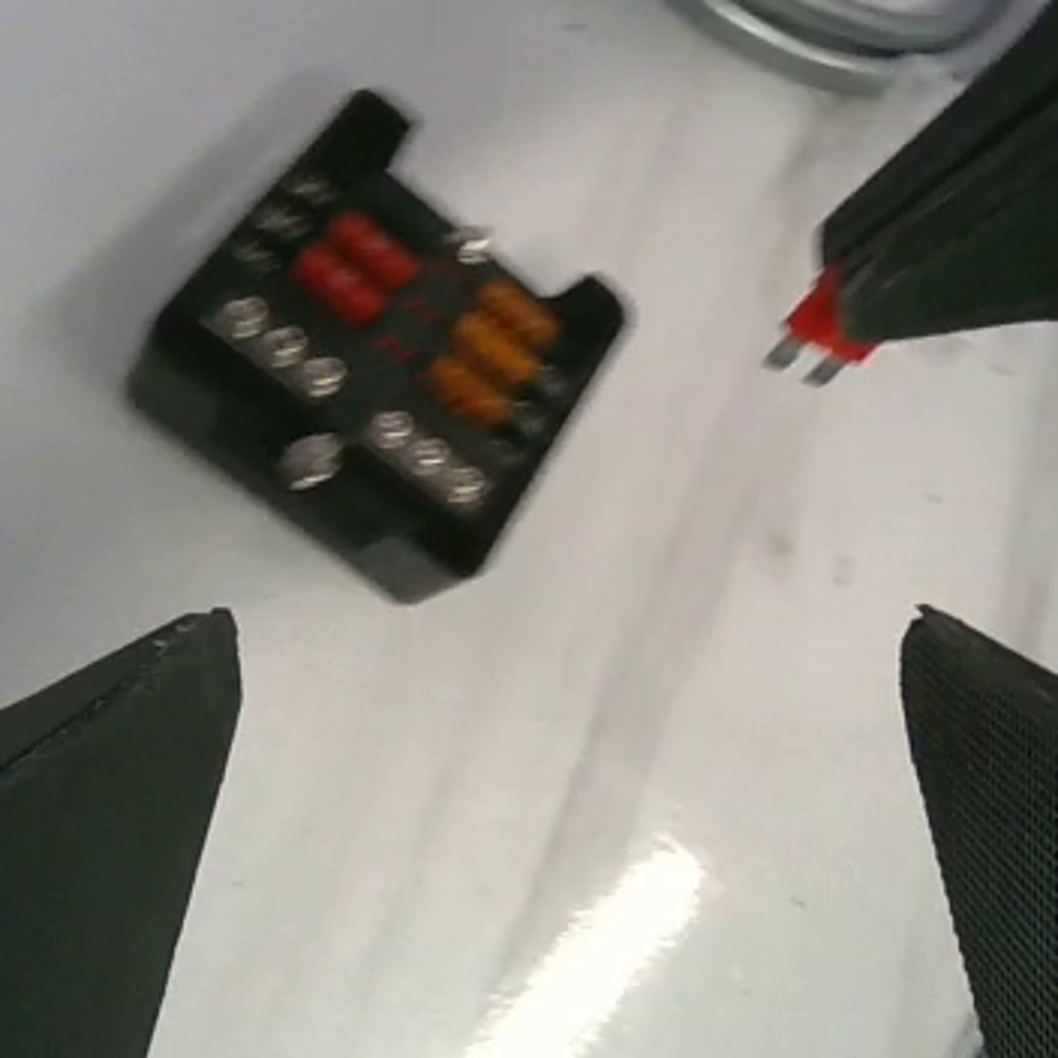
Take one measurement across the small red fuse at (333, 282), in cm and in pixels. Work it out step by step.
True size ≈ 2.0 cm
Edges: (301, 254), (373, 317)
Apparent size = √((373 - 301)² + (317 - 254)²) = 96 px
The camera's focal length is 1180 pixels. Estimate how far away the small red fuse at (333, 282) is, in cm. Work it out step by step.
Distance = focal length × true size / apparent size = 1180 × 2.0 / 96 = 24.6 cm
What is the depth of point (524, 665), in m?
0.286
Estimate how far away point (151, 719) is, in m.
0.126
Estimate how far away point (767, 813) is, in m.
0.309
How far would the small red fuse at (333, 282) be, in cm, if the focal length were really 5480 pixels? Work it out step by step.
Distance = focal length × true size / apparent size = 5480 × 2.0 / 96 = 114.2 cm
